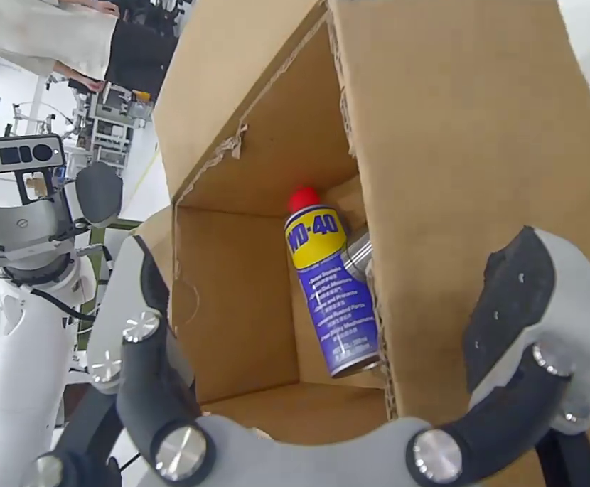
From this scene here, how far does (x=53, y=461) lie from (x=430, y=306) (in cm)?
12.5

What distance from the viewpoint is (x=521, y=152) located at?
145 mm

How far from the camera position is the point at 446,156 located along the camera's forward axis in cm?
14.7

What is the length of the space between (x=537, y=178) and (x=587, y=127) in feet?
0.134

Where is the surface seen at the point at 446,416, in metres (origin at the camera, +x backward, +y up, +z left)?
(-0.133, -0.069, -0.059)

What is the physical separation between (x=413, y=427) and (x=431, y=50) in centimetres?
16.5

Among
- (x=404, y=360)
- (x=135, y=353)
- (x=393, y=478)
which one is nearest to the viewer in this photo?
(x=393, y=478)

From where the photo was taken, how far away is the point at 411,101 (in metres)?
0.151

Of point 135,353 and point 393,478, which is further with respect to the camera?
point 135,353

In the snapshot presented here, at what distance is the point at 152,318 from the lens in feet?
0.291

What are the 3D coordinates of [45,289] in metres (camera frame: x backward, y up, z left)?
(-0.378, -0.049, 0.266)

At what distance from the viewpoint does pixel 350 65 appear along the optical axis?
0.504 feet

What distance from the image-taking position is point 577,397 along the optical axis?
67 millimetres

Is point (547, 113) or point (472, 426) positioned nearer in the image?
point (472, 426)

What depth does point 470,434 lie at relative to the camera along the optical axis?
6.0 cm

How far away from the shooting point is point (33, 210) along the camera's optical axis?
32.3cm

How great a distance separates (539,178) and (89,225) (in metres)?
0.357

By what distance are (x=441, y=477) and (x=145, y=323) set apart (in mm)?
72

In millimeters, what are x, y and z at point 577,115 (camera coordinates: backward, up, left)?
(-145, 62, -137)

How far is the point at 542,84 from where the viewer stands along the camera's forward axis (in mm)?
149

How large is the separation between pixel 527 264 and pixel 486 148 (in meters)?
0.088

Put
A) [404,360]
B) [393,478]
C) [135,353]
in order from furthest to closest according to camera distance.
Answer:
1. [404,360]
2. [135,353]
3. [393,478]

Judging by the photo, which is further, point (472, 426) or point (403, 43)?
point (403, 43)
